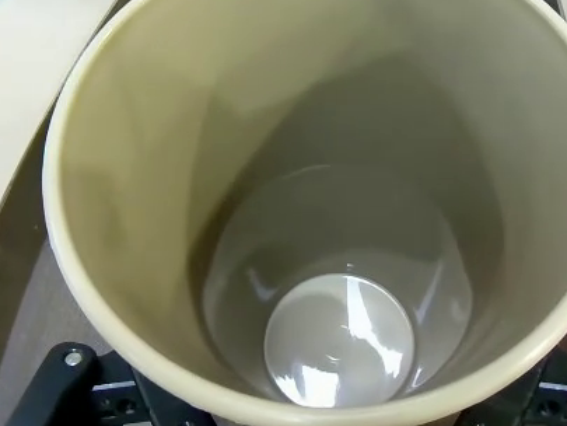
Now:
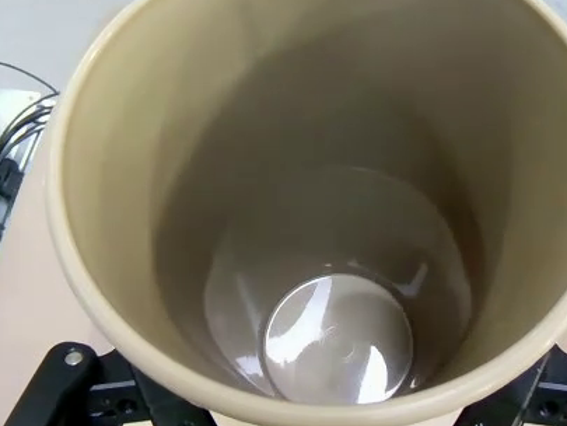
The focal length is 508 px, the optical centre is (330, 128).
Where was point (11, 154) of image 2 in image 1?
out of view
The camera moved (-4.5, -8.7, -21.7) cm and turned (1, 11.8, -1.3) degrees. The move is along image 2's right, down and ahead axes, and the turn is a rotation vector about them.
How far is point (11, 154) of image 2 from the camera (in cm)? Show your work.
Match in image 1: out of view, so can't triangulate
Depth ≈ 59.2 cm
